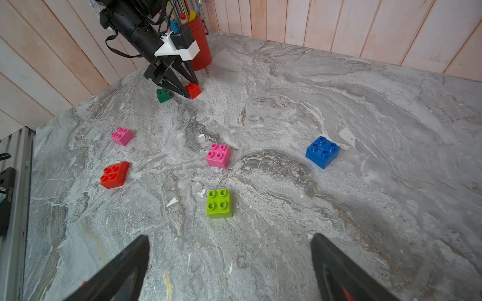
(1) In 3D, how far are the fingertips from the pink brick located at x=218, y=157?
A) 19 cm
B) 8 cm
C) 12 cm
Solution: A
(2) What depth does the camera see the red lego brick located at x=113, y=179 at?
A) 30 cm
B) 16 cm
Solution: A
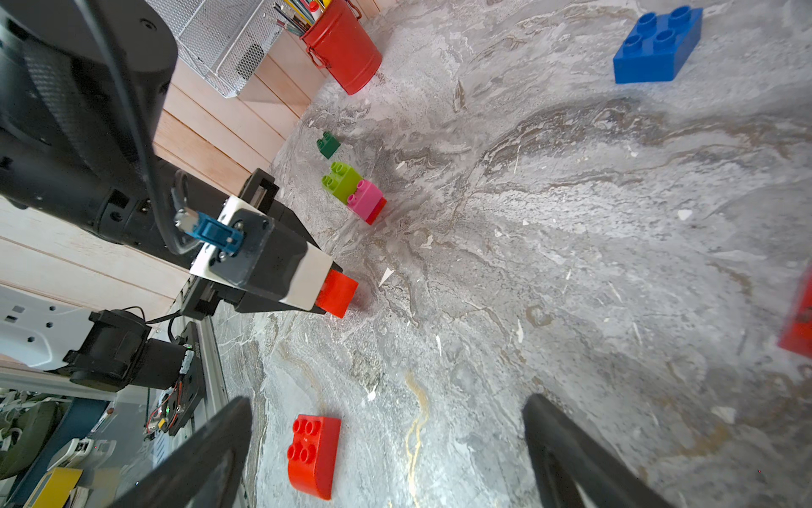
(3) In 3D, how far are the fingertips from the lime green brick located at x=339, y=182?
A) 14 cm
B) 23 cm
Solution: B
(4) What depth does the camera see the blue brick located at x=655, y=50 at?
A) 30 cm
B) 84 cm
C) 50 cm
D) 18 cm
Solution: D
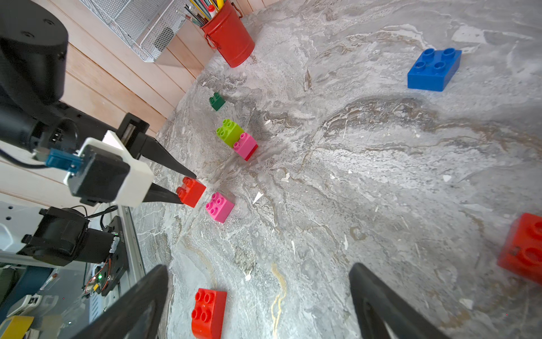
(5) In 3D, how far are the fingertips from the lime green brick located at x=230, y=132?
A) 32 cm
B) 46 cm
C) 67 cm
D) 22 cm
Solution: D
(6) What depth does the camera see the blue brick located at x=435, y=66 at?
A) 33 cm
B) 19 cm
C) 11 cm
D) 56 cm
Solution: B
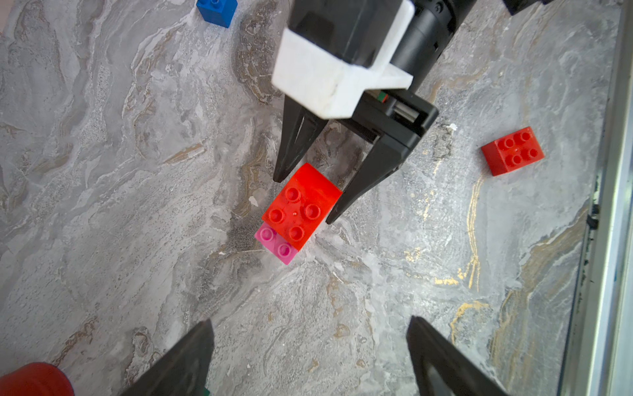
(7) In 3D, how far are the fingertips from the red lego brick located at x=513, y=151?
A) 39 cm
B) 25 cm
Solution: B
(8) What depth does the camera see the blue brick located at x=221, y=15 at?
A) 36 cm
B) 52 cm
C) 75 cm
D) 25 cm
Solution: D
